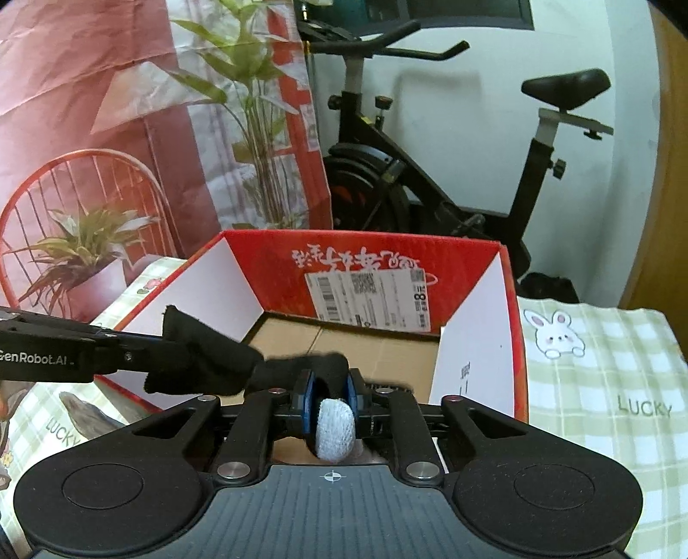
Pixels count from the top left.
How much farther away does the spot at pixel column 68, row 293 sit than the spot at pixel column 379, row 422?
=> 388 mm.
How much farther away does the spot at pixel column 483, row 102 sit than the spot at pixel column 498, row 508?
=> 784 mm.
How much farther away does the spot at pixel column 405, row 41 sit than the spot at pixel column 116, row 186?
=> 338 mm.
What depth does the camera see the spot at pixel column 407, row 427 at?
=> 74 mm.
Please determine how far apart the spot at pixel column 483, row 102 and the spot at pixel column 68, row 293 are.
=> 1261 mm.
